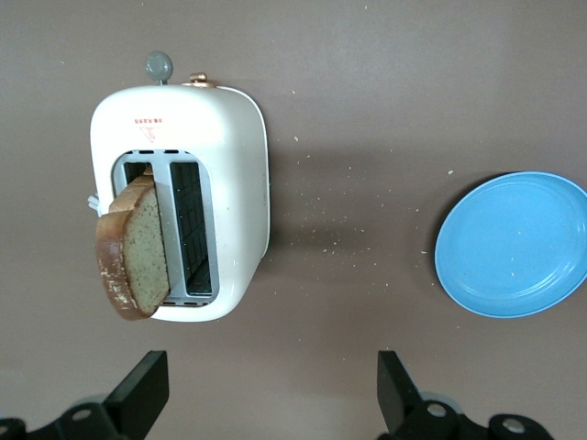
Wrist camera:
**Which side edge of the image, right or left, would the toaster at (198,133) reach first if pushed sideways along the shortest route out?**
Left.

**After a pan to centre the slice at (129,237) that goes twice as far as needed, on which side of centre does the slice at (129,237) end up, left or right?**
Right.

